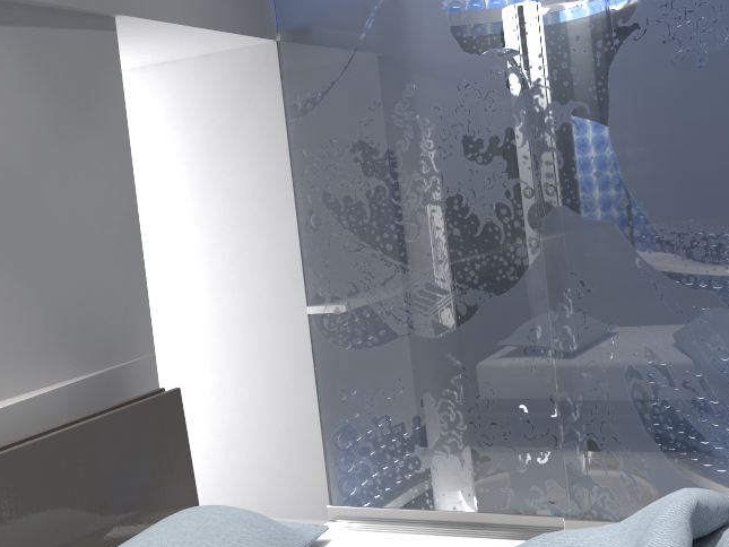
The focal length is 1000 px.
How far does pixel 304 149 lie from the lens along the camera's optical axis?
13.3 feet

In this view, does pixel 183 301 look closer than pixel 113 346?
No

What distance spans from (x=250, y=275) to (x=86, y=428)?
162 centimetres

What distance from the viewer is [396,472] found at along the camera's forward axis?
159 inches

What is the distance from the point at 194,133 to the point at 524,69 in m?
1.52

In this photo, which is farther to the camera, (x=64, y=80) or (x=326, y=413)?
(x=326, y=413)

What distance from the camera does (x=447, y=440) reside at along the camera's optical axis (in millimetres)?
3920

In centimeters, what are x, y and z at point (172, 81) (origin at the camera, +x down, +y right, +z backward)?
(-83, -83, -434)

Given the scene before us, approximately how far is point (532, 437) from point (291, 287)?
1.17m

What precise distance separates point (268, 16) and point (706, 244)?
1.94m

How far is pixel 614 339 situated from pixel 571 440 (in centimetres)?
41

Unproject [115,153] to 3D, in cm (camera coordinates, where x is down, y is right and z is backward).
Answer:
(-38, -79, -320)

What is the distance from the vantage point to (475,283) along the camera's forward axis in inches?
149

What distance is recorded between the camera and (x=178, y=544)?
95.5 inches

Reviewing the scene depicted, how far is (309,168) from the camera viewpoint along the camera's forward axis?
405 centimetres

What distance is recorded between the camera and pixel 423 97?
3781mm

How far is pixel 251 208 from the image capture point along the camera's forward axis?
4.23 metres

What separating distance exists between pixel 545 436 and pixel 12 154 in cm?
210

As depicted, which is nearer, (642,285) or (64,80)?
(64,80)

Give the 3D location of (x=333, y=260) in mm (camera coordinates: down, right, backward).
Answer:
(-54, -122, -4053)

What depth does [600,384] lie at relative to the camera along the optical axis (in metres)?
3.58

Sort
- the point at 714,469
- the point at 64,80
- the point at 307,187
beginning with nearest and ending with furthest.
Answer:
the point at 64,80
the point at 714,469
the point at 307,187

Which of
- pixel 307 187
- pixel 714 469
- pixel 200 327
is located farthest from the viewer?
pixel 200 327
